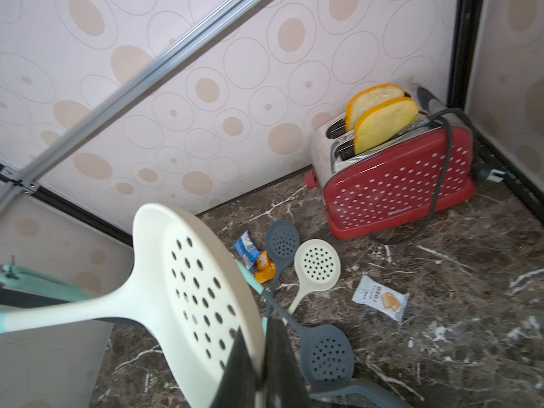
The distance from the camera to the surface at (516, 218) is 418 mm.
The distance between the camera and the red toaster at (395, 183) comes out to 405 mm.
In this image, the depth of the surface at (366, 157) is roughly 388 mm.
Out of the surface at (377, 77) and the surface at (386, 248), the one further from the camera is the surface at (377, 77).
